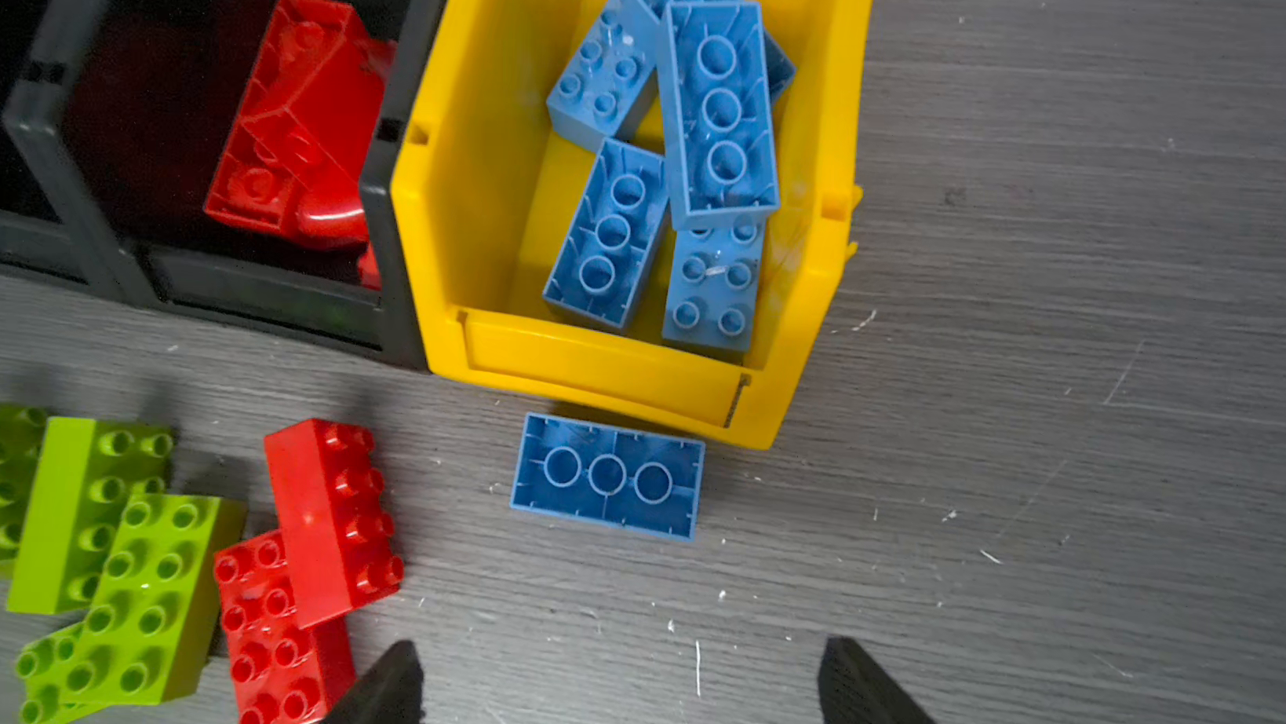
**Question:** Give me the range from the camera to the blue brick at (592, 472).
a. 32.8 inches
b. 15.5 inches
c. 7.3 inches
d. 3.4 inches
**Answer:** c

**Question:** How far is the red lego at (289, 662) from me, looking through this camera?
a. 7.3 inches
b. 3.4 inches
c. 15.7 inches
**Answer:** a

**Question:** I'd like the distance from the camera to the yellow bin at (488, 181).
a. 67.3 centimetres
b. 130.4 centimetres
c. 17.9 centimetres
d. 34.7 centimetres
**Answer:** c

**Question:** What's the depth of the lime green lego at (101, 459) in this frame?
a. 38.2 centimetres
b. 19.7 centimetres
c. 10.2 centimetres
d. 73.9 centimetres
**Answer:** b

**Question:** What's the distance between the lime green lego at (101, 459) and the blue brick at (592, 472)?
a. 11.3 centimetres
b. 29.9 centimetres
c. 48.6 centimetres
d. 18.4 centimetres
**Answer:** d

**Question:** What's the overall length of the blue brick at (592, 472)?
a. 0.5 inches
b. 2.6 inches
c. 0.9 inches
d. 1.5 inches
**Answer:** b

